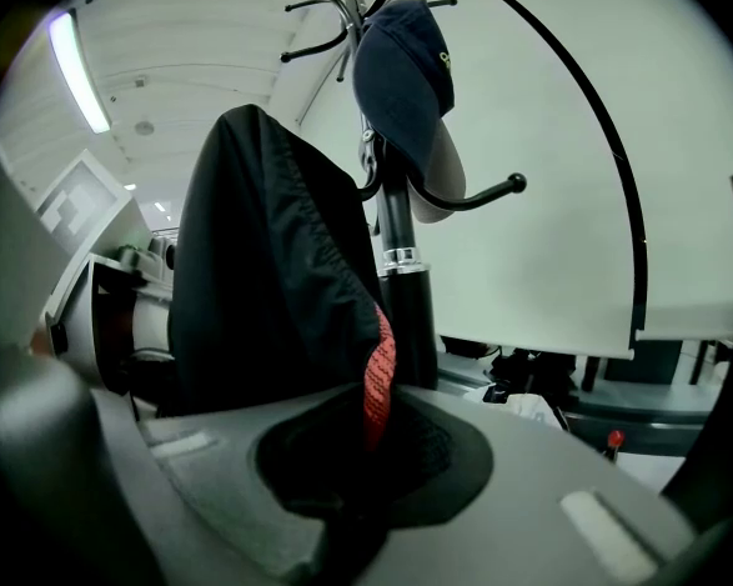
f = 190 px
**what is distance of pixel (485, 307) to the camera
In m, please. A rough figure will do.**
0.44

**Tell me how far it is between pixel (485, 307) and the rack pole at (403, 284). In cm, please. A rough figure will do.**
40

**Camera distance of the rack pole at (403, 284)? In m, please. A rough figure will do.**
0.16

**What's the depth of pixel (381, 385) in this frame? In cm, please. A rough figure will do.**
9

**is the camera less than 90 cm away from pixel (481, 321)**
yes

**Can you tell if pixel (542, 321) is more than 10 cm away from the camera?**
yes

